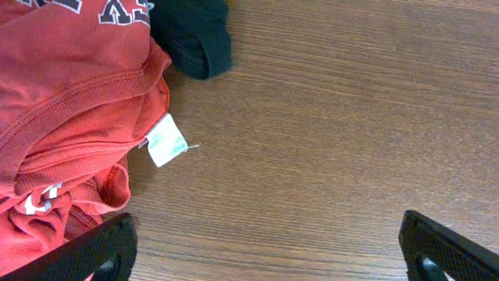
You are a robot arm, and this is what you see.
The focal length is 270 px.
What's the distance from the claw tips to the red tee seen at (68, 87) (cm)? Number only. 17.8
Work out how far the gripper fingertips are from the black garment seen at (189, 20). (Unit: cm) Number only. 20.5
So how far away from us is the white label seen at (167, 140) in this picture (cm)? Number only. 24.3
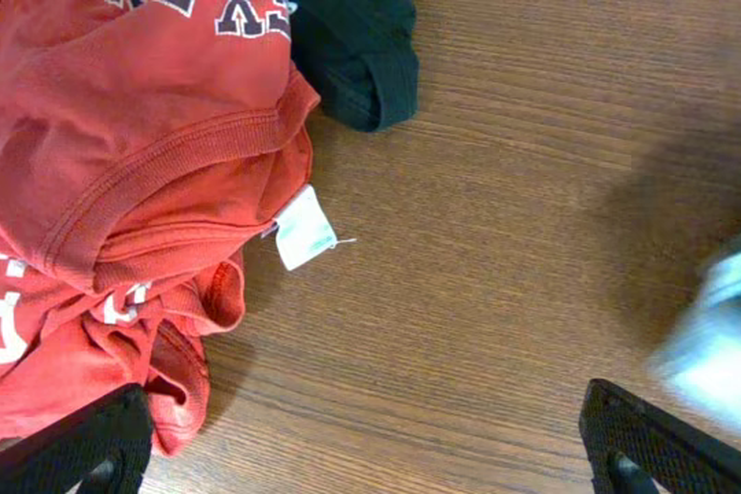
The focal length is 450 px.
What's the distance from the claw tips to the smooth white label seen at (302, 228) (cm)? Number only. 16.0
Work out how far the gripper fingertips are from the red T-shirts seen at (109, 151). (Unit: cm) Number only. 16.4
